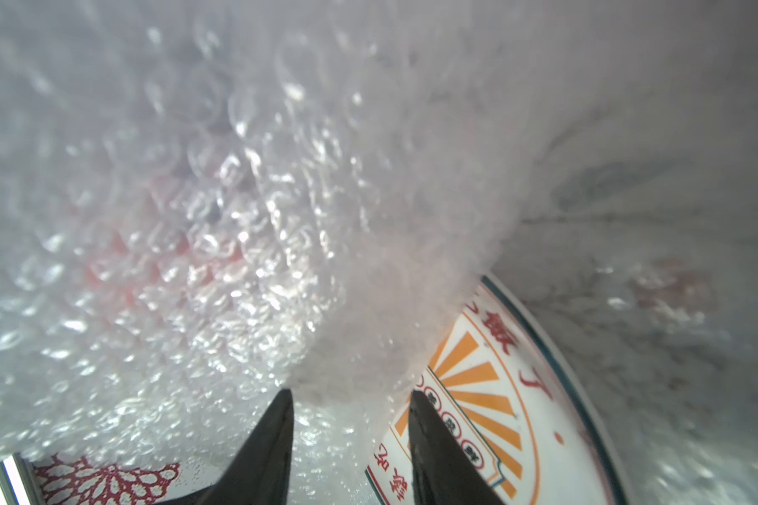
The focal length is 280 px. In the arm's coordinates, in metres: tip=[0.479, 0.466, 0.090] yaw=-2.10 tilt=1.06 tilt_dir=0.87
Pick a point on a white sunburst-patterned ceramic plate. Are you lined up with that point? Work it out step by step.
White sunburst-patterned ceramic plate: pixel (498, 383)
Where the gripper would land if lowered vertically: (464, 353)
Error right in the image ≈ 0.016 m
Error up in the image ≈ -0.003 m
Image right, in the arm's axes = (cos(yaw), sin(yaw)) = (cos(-2.10), sin(-2.10)) = (-0.505, -0.863)
Image up, in the arm's axes = (-sin(yaw), cos(yaw)) = (0.863, -0.505)
Move = error right · image right + error up · image up = 0.016 · (-0.505, -0.863) + (-0.003) · (0.863, -0.505) = (-0.011, -0.012) m
Goal = tip + move = (0.479, 0.466) + (-0.011, -0.012) = (0.468, 0.454) m
Length of the move = √((-0.011)² + (-0.012)²) = 0.016 m
Lined up (within 0.02 m)? 0.016 < 0.02, so yes
